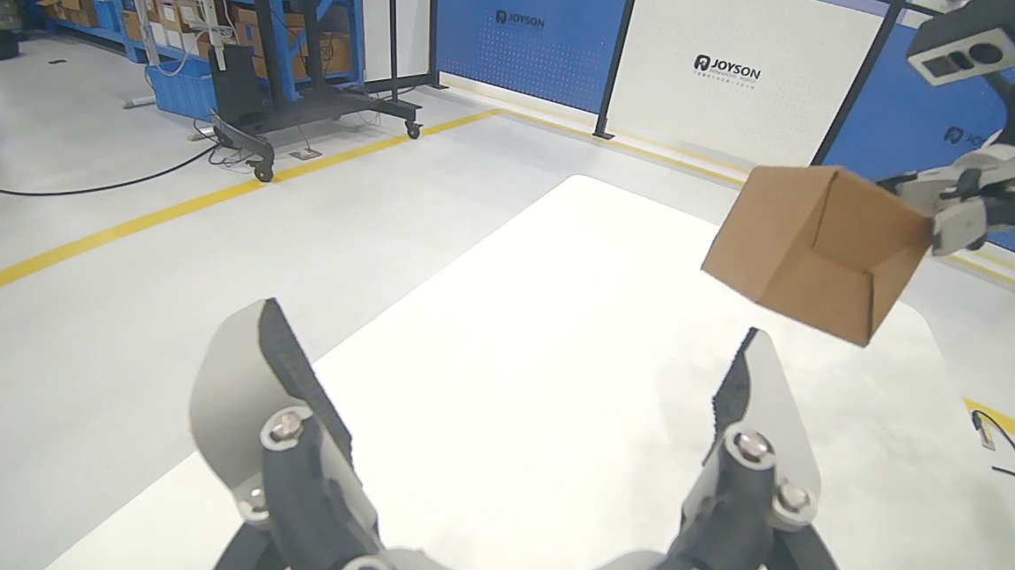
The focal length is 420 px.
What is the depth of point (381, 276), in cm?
143.5
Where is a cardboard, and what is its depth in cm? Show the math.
Position in the image: (815, 244)
Opposite edges: (737, 199), (901, 291)
Apparent size = √((901 - 737)² + (291 - 199)²) = 188 px
Actual size ≈ 10.9 cm
Distance from the camera = focal length × actual size / apparent size = 420 × 10.9 / 188 = 24.4 cm
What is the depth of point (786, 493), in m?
0.076
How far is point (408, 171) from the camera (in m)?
2.134
